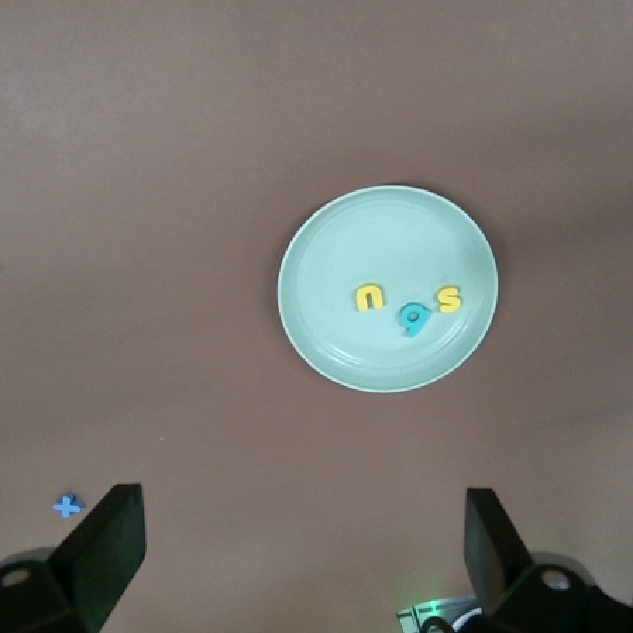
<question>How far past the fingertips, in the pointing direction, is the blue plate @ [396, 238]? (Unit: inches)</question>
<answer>13.3</answer>
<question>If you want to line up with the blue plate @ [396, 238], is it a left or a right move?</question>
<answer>right</answer>
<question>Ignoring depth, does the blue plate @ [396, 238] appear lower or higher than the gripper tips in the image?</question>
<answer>higher</answer>
